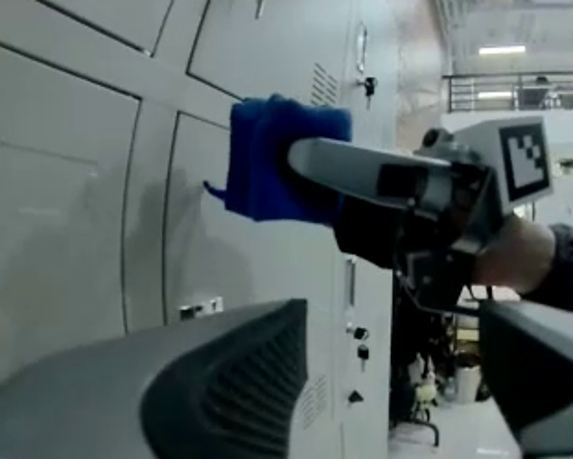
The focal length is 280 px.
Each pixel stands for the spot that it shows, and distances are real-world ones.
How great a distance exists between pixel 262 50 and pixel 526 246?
0.309m

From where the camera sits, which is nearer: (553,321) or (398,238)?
(553,321)

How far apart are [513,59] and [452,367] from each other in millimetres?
5032

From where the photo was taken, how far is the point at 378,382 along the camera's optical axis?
0.609 m

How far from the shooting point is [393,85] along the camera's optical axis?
1.937ft

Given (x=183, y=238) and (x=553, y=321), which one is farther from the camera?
(x=183, y=238)

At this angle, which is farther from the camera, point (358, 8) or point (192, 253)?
point (358, 8)

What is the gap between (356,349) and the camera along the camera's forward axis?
505 mm

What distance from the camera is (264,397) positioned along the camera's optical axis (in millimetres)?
103

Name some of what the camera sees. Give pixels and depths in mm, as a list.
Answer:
- cloth (266, 159): 159 mm

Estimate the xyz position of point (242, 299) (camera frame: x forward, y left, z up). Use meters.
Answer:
(0.286, 0.044, -0.068)

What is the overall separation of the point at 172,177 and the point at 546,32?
5.789 metres

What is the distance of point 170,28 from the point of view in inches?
7.23

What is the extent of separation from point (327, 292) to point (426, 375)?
126.0 cm

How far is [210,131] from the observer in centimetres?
23.5

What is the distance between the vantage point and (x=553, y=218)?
7.766 feet

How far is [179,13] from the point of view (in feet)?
0.605

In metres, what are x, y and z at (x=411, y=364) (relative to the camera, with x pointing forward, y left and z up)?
(1.189, -0.536, -0.660)
